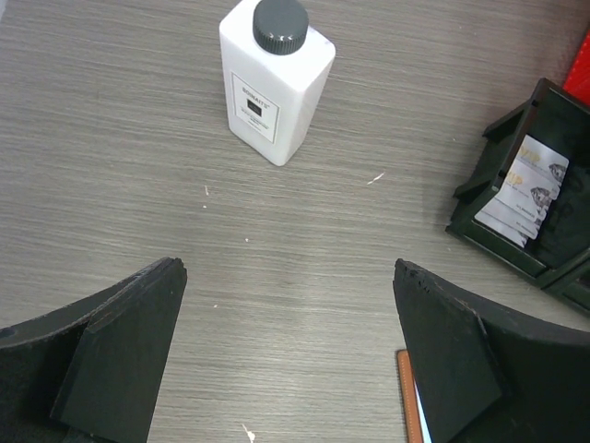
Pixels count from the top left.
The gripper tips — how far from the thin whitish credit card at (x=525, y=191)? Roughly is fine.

About 15 in

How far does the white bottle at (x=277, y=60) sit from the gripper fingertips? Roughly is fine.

About 6 in

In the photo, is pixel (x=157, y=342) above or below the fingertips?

Below

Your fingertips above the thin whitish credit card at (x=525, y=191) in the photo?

No

